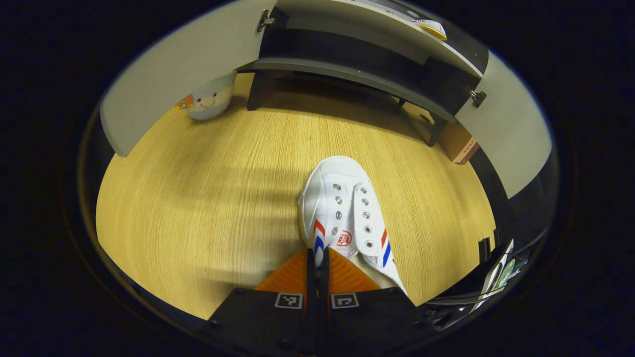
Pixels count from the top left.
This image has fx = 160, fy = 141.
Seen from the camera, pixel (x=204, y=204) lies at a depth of 17.0 centimetres.
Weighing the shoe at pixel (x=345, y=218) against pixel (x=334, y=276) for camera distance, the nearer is pixel (x=334, y=276).
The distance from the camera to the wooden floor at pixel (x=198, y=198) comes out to 17.1 centimetres.
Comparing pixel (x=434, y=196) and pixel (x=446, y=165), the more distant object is pixel (x=446, y=165).
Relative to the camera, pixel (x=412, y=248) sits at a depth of 19.7 centimetres.
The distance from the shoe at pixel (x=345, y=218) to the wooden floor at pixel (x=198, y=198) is 19.1 centimetres.
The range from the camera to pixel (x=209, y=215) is 16.4 centimetres.
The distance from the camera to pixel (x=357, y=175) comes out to 20.4 centimetres.
